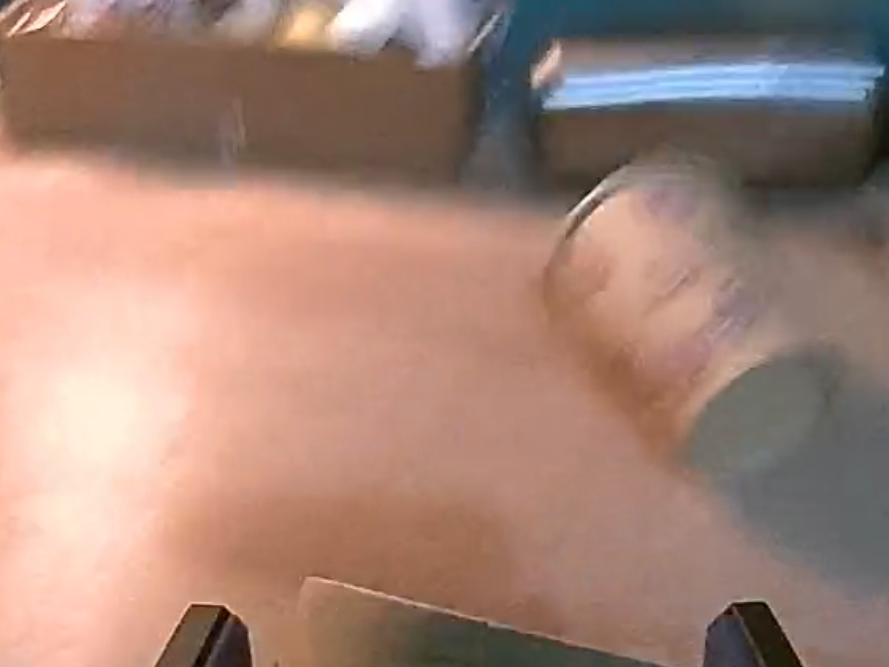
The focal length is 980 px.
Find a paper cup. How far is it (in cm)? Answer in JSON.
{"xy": [652, 276], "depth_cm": 28.3}
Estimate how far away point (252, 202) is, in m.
0.422
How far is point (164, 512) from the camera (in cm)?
27.1
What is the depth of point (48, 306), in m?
0.352
